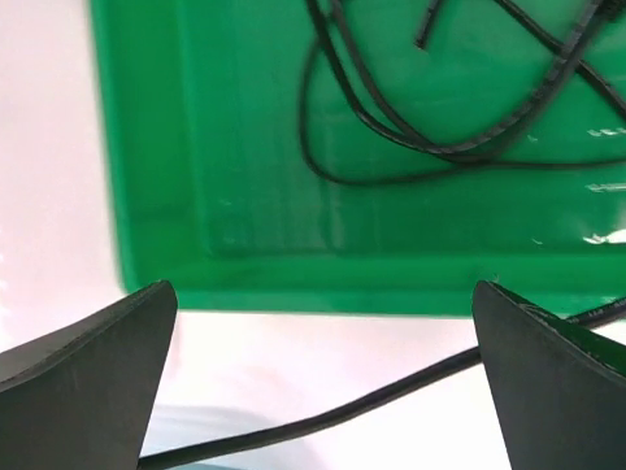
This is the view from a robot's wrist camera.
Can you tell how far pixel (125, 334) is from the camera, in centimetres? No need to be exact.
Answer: Depth: 12 cm.
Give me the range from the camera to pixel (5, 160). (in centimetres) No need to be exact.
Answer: 41 cm or so.
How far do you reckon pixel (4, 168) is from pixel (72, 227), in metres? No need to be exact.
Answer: Approximately 0.08 m.
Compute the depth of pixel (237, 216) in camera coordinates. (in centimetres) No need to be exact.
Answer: Close to 32 cm.
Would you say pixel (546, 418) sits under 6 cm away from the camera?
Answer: No.
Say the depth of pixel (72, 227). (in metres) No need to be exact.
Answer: About 0.39 m from the camera.
